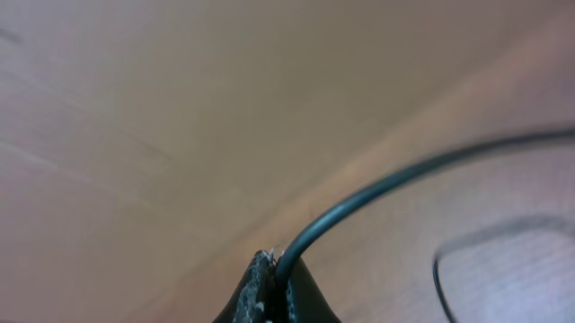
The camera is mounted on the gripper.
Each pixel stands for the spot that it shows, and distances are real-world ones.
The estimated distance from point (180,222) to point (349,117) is 43.0 centimeters.
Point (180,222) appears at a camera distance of 64.9 centimeters.
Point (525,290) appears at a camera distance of 30.2 centimeters.
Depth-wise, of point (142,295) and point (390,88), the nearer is point (390,88).
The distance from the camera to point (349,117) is 51.7 centimeters.
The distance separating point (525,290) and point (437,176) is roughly 16.6 centimeters.
